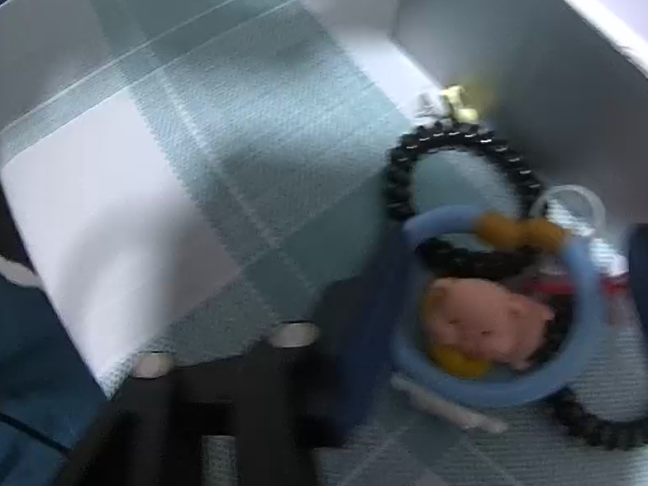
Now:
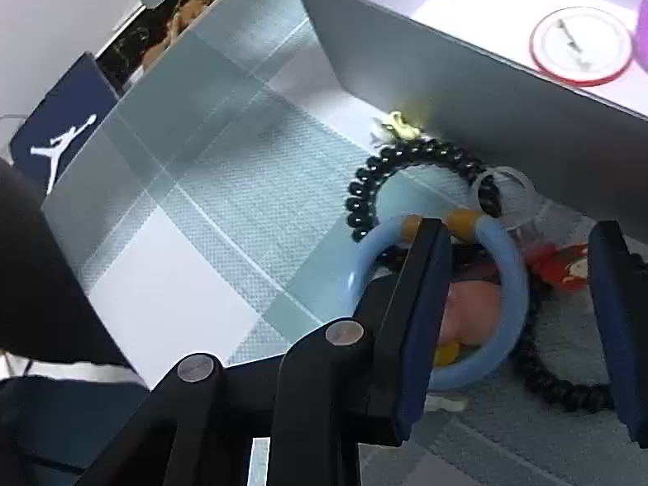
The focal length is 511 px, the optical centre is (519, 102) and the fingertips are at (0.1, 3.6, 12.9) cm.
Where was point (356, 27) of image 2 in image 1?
out of view
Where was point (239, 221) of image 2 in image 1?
[234, 145]
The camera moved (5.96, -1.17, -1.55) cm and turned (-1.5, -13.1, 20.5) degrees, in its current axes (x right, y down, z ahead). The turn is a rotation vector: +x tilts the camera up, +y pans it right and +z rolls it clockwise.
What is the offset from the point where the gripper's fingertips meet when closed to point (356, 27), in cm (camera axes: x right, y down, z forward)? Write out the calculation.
Same point in image 1: out of view, so can't triangulate
Depth ≈ 15.0 cm
Right of the camera ≈ -5.0 cm
Down from the camera ≈ -2.3 cm
Offset = (right, down, depth) − fingertips = (-5.0, -2.3, 15.0) − (0.1, 3.6, 12.9) = (-5.1, -5.9, 2.1) cm
If I closed now, would that point be between the fingertips? no
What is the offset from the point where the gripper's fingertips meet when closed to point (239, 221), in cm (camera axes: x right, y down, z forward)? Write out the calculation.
Same point in image 1: (234, 145)
Lens distortion: too large to triangulate
Depth ≈ 16.4 cm
Right of the camera ≈ -10.3 cm
Down from the camera ≈ 4.4 cm
Offset = (right, down, depth) − fingertips = (-10.3, 4.4, 16.4) − (0.1, 3.6, 12.9) = (-10.4, 0.8, 3.5) cm
If I closed now, would that point be between the fingertips? no
